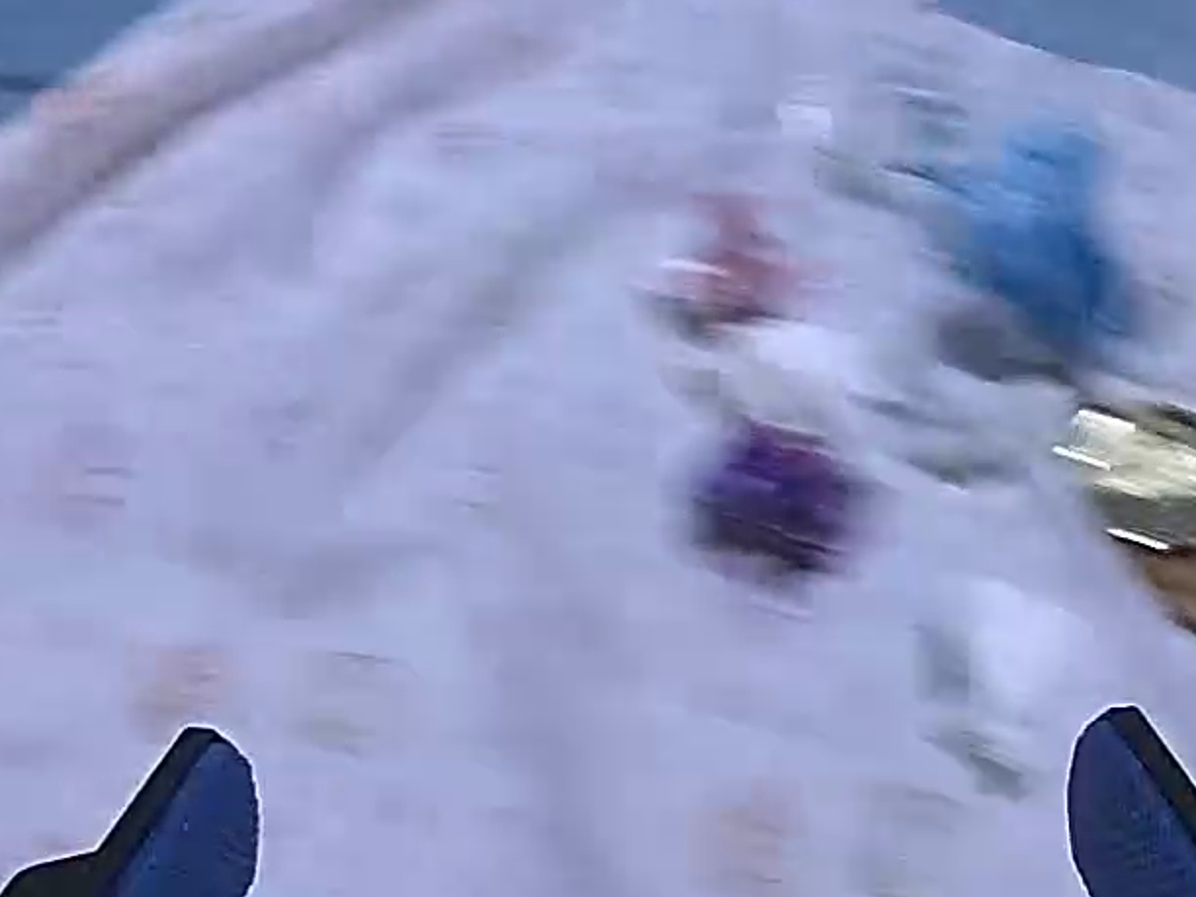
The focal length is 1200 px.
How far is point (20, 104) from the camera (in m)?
0.363
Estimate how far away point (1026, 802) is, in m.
0.271
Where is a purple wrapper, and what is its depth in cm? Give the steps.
Location: (770, 497)
Edge pixels: (706, 471), (850, 531)
Apparent size = √((850 - 706)² + (531 - 471)²) = 156 px
Real size ≈ 4.3 cm
Depth = focal length · real size / apparent size = 1200 · 4.3 / 156 = 33.1 cm
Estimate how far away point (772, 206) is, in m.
0.425
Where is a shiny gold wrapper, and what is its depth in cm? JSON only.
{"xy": [1157, 464], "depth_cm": 35.1}
